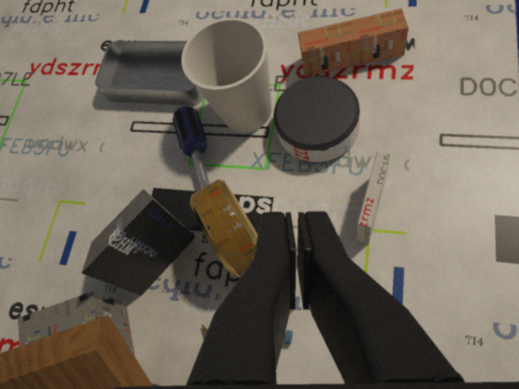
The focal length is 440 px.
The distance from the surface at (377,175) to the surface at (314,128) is 0.08 m.
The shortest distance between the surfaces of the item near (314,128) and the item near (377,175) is 0.04 m.
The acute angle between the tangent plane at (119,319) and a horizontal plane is 90°.
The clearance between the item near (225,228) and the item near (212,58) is 0.07 m.
